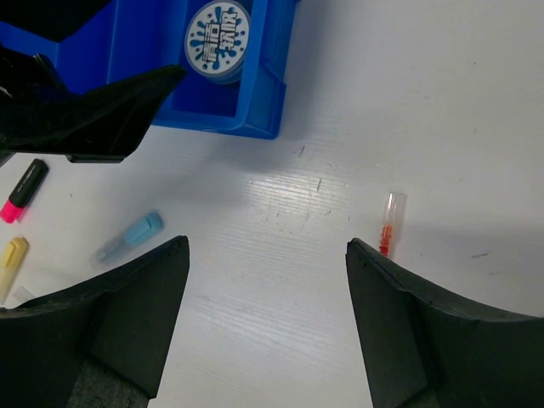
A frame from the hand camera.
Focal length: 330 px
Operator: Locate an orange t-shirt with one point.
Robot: Orange t-shirt not visible.
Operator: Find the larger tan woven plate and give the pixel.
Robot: No larger tan woven plate in this image.
